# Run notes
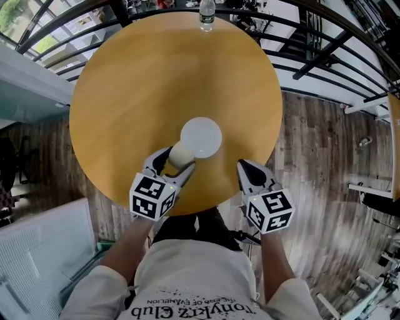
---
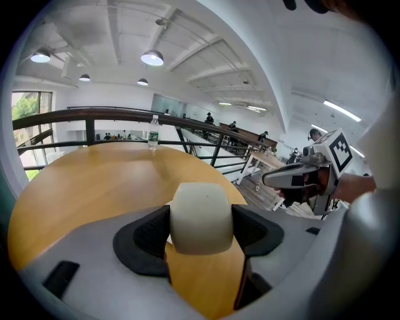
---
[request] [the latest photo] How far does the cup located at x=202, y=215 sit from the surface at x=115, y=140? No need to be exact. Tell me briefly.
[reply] About 0.8 meters apart.
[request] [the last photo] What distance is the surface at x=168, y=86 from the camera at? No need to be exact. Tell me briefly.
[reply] Its depth is about 4.8 meters.
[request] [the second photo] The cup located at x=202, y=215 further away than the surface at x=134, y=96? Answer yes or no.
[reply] no
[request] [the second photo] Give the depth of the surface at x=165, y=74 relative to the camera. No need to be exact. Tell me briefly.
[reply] Roughly 4.2 meters.
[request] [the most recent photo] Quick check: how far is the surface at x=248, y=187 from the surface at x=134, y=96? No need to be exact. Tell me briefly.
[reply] Somewhere around 6.5 meters.
